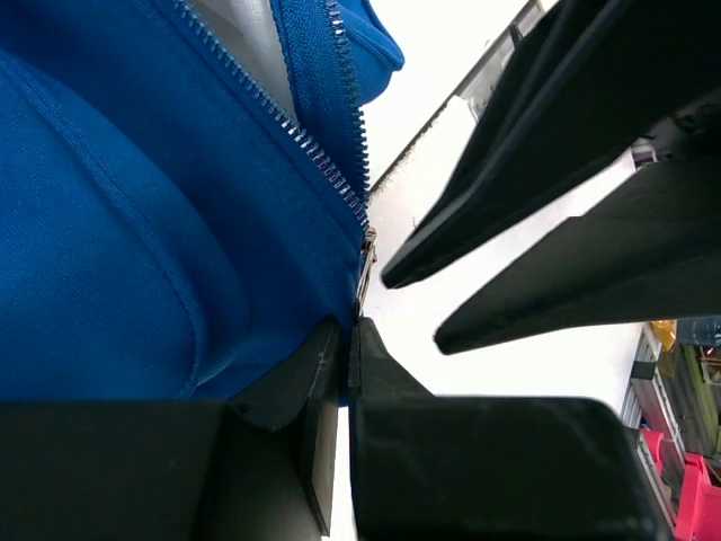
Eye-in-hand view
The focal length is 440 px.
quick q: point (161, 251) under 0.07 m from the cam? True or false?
False
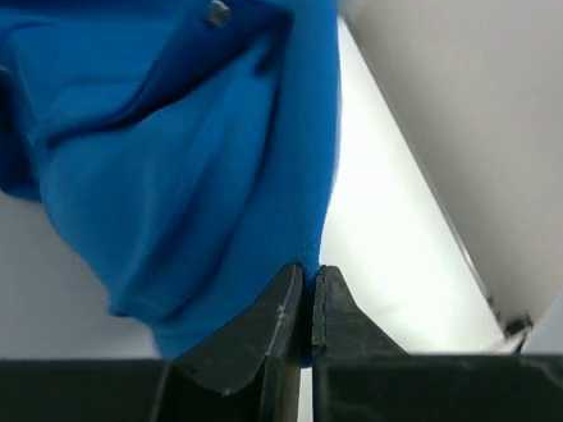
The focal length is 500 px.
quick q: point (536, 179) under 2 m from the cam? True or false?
True
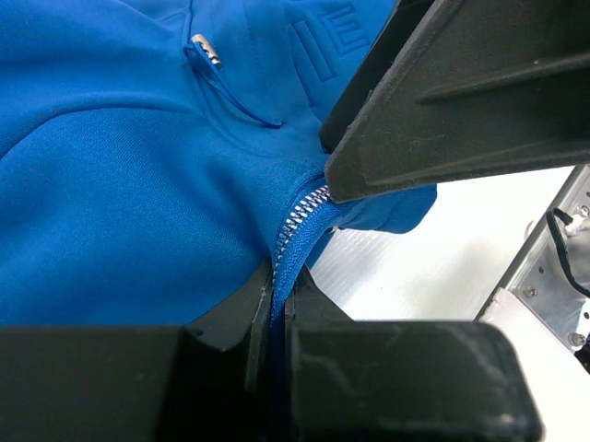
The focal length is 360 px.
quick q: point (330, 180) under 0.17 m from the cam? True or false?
True
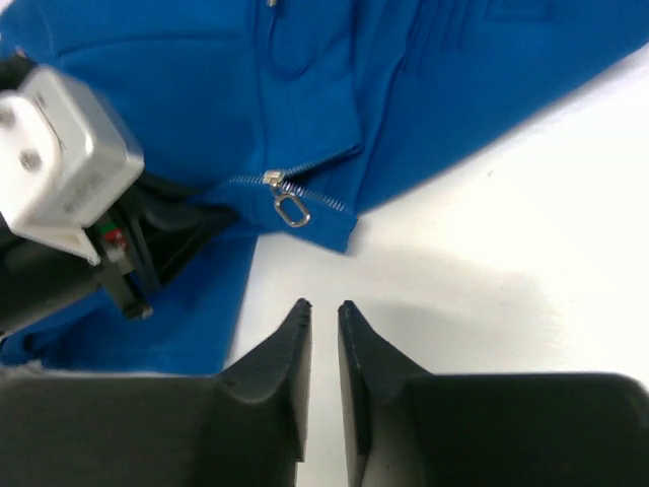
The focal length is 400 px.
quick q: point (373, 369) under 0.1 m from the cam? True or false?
True
